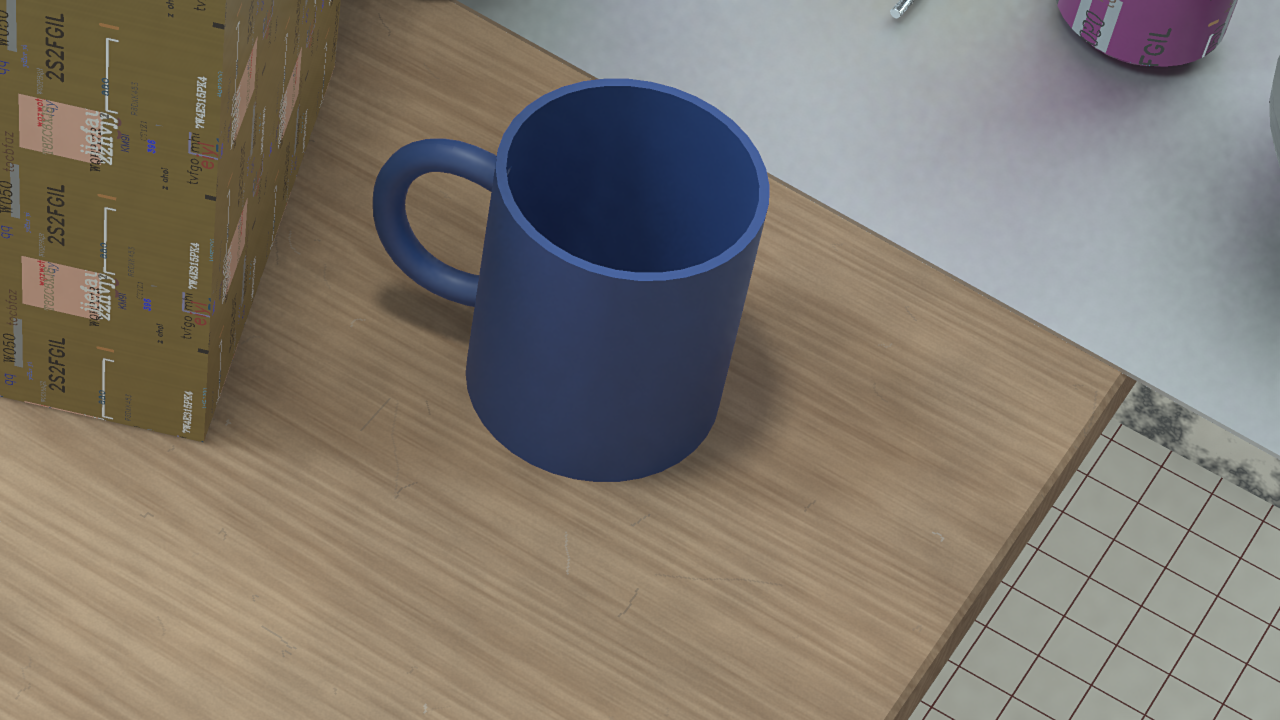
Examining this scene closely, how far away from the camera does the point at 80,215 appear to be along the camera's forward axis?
87.0cm

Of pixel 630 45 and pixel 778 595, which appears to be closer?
pixel 778 595

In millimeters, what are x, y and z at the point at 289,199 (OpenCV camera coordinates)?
(-111, -51, 1004)

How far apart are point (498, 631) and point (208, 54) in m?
0.195

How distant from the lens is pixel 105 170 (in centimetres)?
85.5

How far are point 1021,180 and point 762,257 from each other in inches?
3.86

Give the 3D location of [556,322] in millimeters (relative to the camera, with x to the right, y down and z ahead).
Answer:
(-24, -11, 899)

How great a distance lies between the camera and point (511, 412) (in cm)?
93.9

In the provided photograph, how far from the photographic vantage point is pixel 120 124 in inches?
33.09

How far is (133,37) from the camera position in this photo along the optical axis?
2.675 ft

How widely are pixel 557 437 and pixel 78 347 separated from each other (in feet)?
0.465

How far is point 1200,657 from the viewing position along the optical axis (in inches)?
79.52

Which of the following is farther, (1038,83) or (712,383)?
(1038,83)

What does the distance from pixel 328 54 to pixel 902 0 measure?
0.671 ft

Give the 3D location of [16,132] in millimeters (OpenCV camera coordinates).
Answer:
(-167, -61, 850)

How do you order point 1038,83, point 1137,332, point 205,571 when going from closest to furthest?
point 205,571, point 1137,332, point 1038,83

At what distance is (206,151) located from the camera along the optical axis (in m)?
0.842

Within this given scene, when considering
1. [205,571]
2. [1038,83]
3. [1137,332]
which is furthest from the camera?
[1038,83]

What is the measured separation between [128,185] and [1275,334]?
0.383 m

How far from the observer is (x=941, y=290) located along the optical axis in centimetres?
101.7

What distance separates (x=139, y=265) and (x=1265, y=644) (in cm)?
129.0

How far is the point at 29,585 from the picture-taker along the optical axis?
896mm

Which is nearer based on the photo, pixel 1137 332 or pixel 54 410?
pixel 54 410
